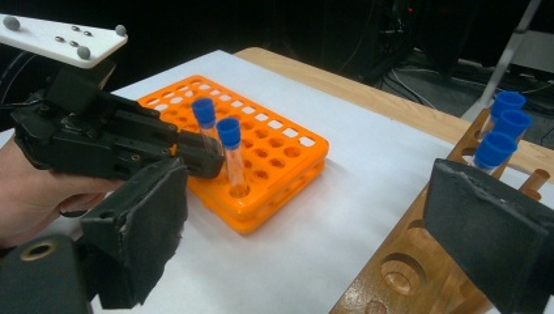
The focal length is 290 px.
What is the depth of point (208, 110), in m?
0.205
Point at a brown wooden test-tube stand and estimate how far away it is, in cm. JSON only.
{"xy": [423, 271], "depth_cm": 14.7}
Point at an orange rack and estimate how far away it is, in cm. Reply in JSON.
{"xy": [285, 149], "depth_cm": 28.4}
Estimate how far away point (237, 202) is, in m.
0.235
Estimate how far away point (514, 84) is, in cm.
161.9
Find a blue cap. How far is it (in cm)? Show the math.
Location: (203, 105)
Opposite edges: (203, 98), (203, 127)
Span in the image = 127 − 98 = 29 px
Physical span ≈ 2.1 cm
Distance = focal length × physical span ÷ span in the image = 290 × 2.1 ÷ 29 = 21.0 cm
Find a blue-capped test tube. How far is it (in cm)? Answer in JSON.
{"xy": [228, 126], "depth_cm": 19.3}
